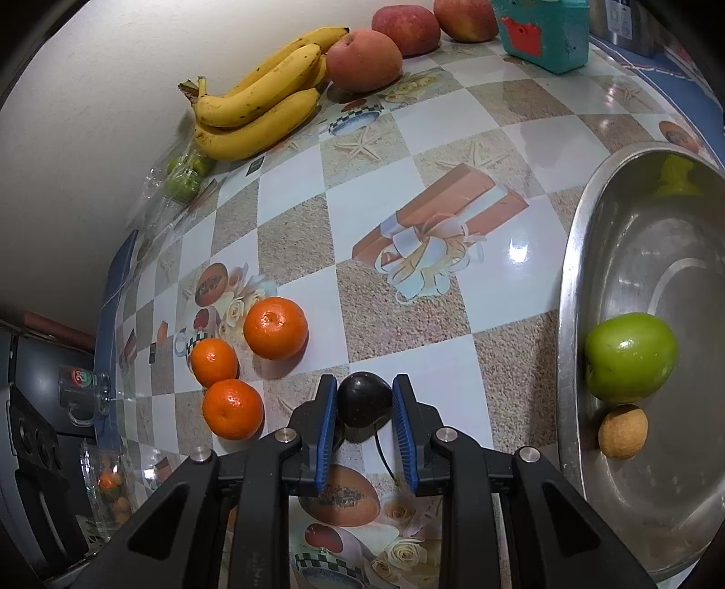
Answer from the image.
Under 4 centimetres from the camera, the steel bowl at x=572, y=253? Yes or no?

No.

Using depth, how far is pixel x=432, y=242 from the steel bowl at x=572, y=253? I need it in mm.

Roughly 76 millimetres.

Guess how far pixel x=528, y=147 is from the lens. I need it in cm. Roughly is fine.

Roughly 13 centimetres.

